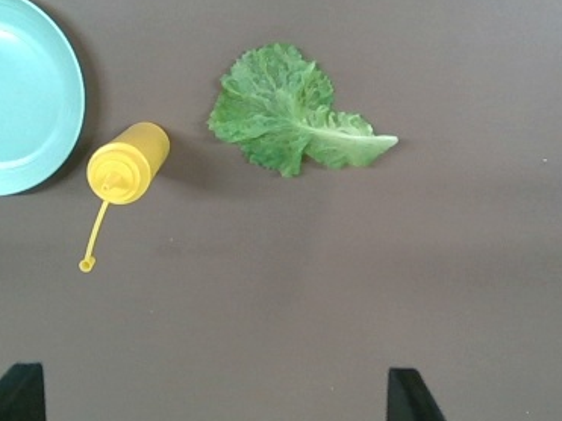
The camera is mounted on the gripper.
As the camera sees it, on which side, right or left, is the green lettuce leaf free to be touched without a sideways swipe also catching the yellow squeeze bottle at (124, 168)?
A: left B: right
B
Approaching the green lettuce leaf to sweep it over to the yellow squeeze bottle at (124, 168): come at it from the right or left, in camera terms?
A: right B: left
A
